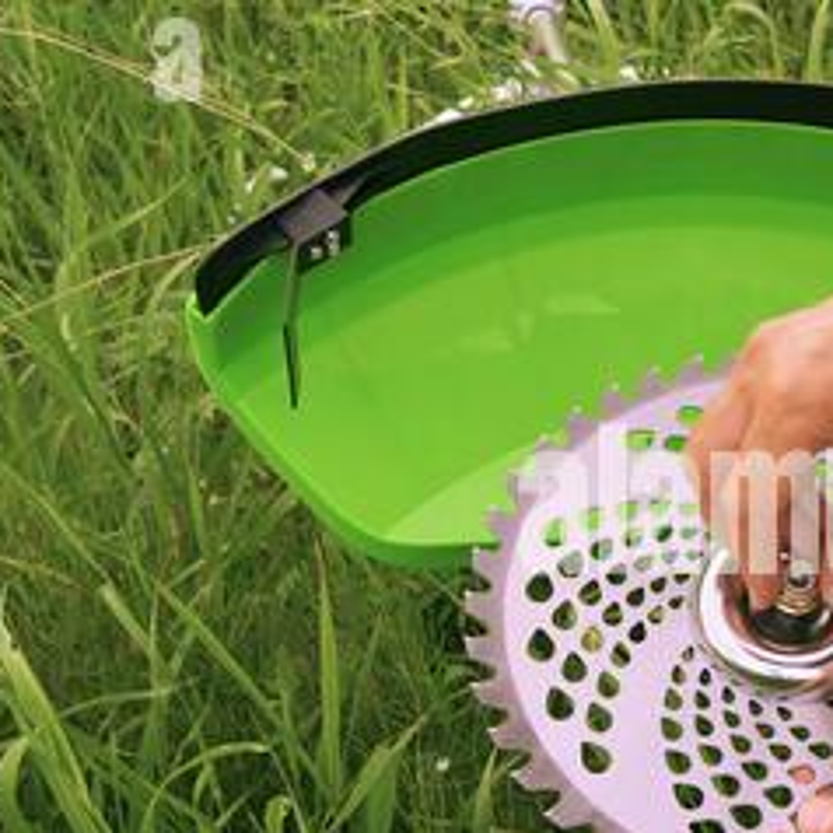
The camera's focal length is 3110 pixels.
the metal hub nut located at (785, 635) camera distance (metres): 1.3
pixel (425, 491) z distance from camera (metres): 1.3
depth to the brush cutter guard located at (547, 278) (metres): 1.4
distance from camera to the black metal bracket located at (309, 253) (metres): 1.3
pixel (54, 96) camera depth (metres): 1.5
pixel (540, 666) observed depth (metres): 1.2
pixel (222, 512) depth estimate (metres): 1.3
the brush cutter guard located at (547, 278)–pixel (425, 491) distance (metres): 0.1
